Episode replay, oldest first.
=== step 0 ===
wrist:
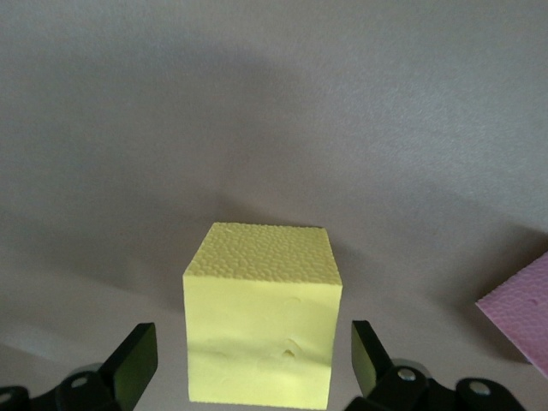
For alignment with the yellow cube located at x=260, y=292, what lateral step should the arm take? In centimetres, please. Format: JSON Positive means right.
{"right_cm": 0.5}
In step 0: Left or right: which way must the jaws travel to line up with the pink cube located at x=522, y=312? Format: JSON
{"value": "right"}
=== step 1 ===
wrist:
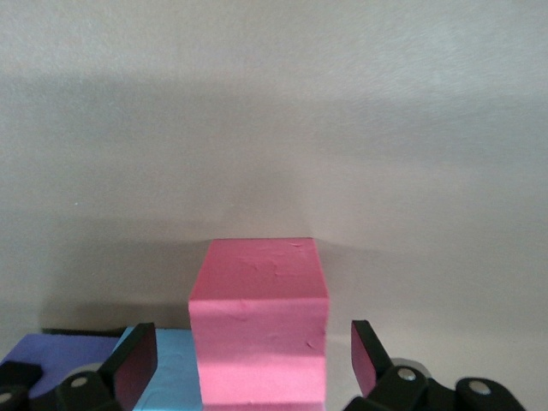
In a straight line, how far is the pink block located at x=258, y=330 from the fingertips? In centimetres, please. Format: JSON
{"value_cm": 2.9}
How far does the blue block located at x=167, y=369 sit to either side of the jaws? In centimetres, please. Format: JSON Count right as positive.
{"right_cm": -4.9}
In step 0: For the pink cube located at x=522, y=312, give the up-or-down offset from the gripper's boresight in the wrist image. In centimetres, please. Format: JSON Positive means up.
{"up_cm": 0.5}
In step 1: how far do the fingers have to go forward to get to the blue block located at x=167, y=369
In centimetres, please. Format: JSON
{"value_cm": 1.5}
